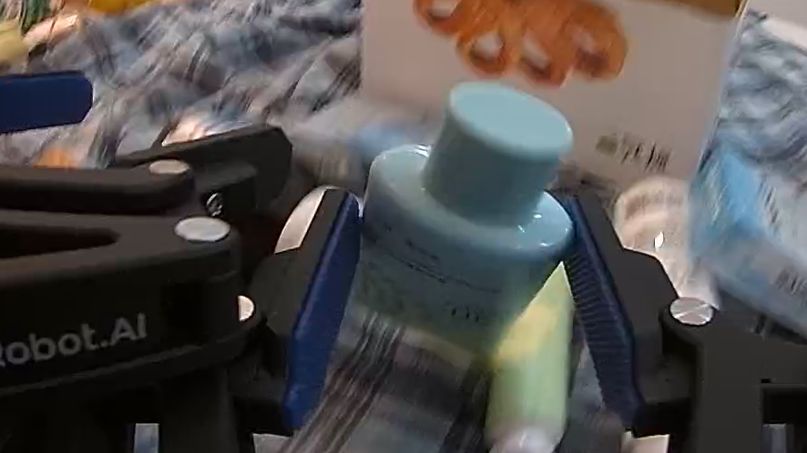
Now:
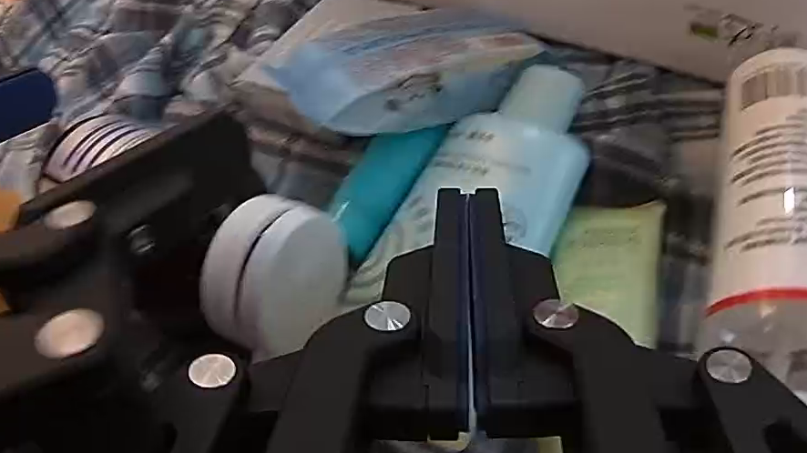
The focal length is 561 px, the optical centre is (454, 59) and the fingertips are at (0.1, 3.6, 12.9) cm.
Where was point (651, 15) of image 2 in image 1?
[574, 134]
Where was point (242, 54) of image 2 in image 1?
[278, 120]
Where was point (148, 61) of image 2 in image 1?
[200, 106]
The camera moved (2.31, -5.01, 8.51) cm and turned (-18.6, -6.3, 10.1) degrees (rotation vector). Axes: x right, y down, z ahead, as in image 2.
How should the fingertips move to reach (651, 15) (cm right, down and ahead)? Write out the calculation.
Same point in image 1: (574, 134)
Lens distortion: small
Without the rotation = (574, 134) rotated by (18.6, 6.3, -10.1) degrees = (638, -79)
Shift in y = -79 - 15 = -94 px
Pixels from centre = -79 - 59 = -138 px
Depth = (focal length * move down - pixels from centre * move ahead) / shift = (561 * (-5.01) - (-138) * 8.51) / (-94) = (-2810.61 - (-1174.38)) / (-94) = -1636.23 / (-94) = 17.4 cm
Right of the camera ≈ 6.4 cm
Down from the camera ≈ -1.4 cm
From the fingertips = (right, down, depth) - fingertips = (6.4, -1.4, 17.4) - (0.1, 3.6, 12.9) = (6.3, -5.0, 4.5) cm
Between the fingers? no
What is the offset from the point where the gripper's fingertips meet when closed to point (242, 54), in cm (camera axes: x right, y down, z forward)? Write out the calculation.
Same point in image 1: (278, 120)
Lens distortion: small
Without the rotation = (278, 120) rotated by (18.6, 6.3, -10.1) degrees = (340, -38)
Shift in x = 340 - 242 = 98 px
Pixels from centre = 340 - 454 = -114 px
Depth = (focal length * move right - pixels from centre * move ahead) / shift = (561 * 2.31 - (-114) * 8.51) / 98 = (1295.91 - (-970.14)) / 98 = 2266.05 / 98 = 23.1 cm
Right of the camera ≈ -9.2 cm
Down from the camera ≈ -0.2 cm
From the fingertips = (right, down, depth) - fingertips = (-9.2, -0.2, 23.1) - (0.1, 3.6, 12.9) = (-9.3, -3.8, 10.2) cm
Between the fingers? no
